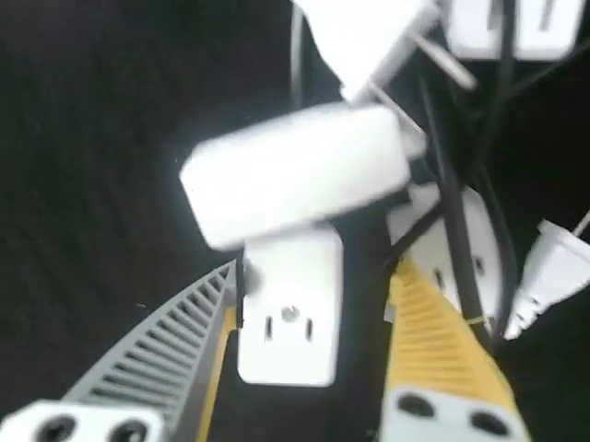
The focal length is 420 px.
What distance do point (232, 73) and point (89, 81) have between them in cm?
4.0

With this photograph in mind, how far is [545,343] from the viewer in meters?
0.151

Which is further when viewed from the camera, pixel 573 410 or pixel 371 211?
pixel 573 410

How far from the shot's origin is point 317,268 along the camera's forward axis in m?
0.113

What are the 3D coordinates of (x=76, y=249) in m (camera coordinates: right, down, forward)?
(-0.068, 0.011, 0.137)

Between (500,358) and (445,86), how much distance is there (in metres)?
0.103

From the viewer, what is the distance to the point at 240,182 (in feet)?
0.329

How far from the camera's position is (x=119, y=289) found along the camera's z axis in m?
0.143

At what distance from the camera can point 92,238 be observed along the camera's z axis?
0.445 feet

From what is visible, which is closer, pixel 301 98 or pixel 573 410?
pixel 301 98

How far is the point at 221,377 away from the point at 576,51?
0.153 meters

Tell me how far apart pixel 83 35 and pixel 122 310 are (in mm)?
88

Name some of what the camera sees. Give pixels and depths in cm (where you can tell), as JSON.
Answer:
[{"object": "white plug", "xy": [543, 275], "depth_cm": 12.9}, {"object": "white outlet socket", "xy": [288, 327]}]

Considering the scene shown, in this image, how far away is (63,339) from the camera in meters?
0.152

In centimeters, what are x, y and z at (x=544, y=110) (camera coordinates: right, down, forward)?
(7.3, -2.9, 11.8)

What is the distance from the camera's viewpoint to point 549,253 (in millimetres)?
126

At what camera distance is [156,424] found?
0.069m
